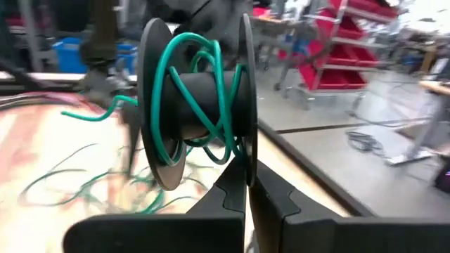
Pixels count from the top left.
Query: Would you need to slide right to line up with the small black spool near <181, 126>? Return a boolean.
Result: False
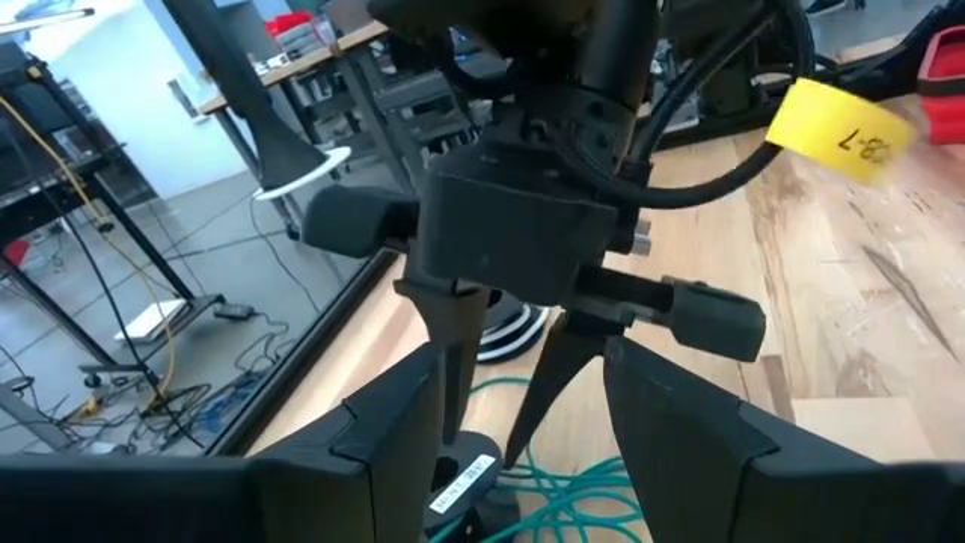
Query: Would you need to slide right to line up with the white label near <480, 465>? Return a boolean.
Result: False
